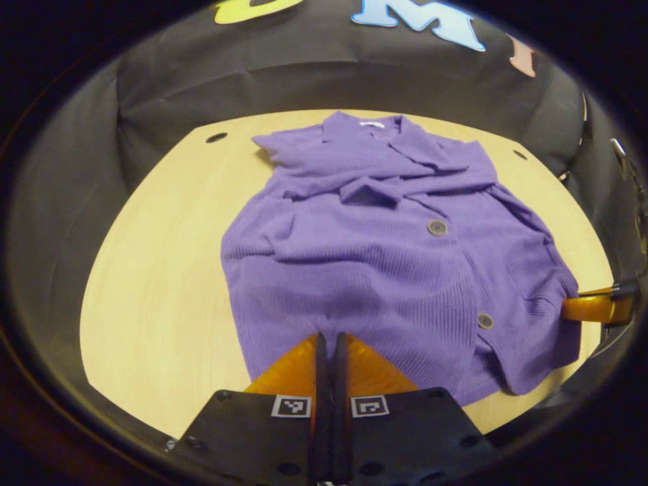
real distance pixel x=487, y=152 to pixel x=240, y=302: 597 mm
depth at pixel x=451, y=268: 152 mm
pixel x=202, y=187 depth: 293 mm
